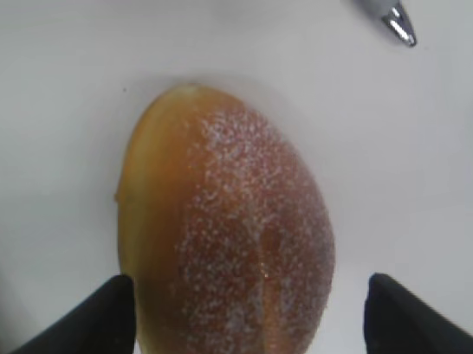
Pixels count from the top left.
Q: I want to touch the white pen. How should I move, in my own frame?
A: 4.5 cm right, then 7.8 cm up, then 5.3 cm forward
